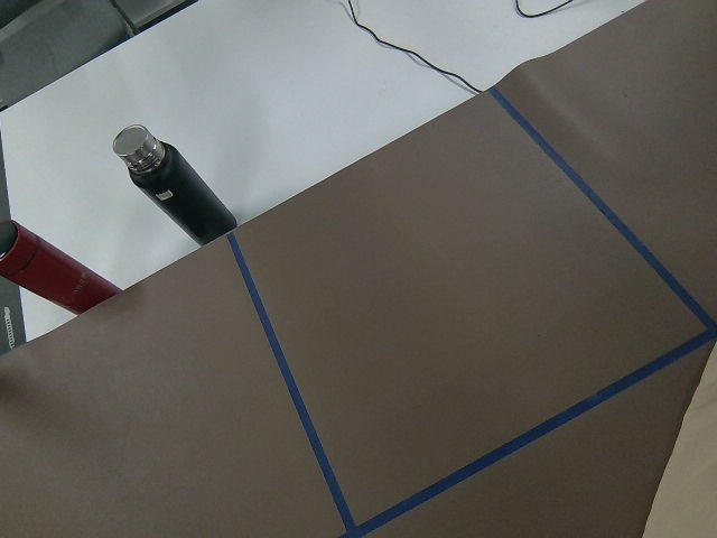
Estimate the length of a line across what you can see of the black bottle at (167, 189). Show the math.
Physical size ~ 6.8 cm
Opposite edges: (155, 202), (191, 166)
Size in the image = sqrt((191 - 155)**2 + (202 - 166)**2) = 51 px
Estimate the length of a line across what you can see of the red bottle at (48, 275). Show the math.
Physical size ~ 6.0 cm
Opposite edges: (37, 294), (63, 252)
Size in the image = sqrt((63 - 37)**2 + (294 - 252)**2) = 49 px
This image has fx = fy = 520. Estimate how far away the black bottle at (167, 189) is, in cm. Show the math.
Distance from the camera = focal length * physical size / size in the image = 520 * 6.8 / 51 = 69.3 cm
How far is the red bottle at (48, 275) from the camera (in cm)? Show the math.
Distance from the camera = focal length * physical size / size in the image = 520 * 6.0 / 49 = 63.7 cm
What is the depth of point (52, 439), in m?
0.620
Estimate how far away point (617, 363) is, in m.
0.510
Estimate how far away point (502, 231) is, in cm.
60.0
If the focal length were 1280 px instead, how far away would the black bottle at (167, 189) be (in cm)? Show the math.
Distance from the camera = focal length * physical size / size in the image = 1280 * 6.8 / 51 = 170.7 cm
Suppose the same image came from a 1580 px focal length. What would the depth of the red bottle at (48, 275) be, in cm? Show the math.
Distance from the camera = focal length * physical size / size in the image = 1580 * 6.0 / 49 = 193.5 cm
